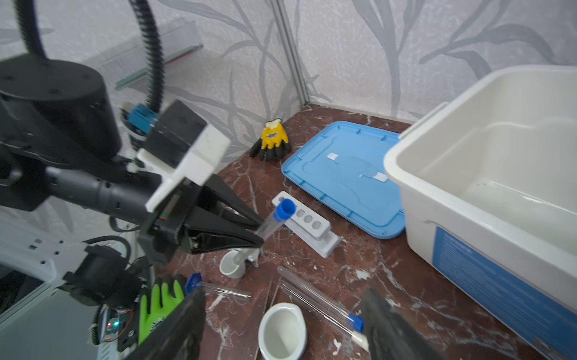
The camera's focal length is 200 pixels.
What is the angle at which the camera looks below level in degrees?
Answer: About 39 degrees.
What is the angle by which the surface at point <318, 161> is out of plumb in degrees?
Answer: About 89 degrees.
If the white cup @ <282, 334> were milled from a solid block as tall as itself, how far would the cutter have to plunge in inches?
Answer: About 1 inch.
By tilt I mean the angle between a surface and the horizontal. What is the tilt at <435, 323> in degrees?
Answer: About 0 degrees.
